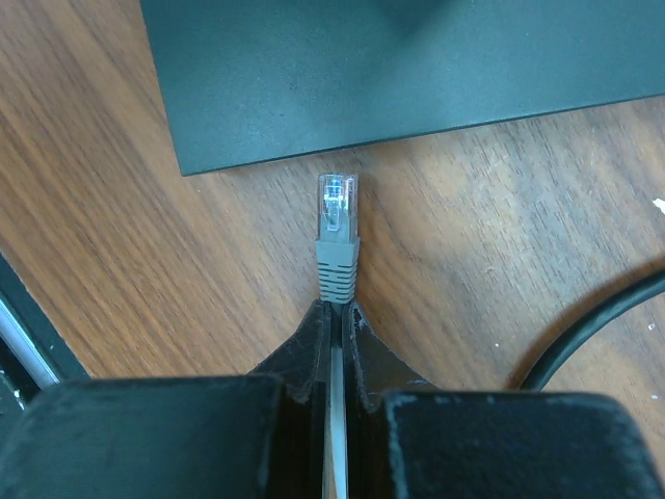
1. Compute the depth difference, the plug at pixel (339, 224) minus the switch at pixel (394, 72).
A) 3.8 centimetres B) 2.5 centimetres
B) 2.5 centimetres
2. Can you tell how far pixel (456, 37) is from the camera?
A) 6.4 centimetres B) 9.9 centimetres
B) 9.9 centimetres
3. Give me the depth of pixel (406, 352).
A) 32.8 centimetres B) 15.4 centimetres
B) 15.4 centimetres
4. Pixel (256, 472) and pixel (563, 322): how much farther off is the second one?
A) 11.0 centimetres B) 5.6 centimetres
A) 11.0 centimetres
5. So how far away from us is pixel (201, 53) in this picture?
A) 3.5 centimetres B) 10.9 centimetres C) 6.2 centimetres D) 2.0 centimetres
B) 10.9 centimetres
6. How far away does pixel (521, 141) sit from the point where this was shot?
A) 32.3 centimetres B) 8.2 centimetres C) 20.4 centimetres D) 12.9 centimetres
D) 12.9 centimetres
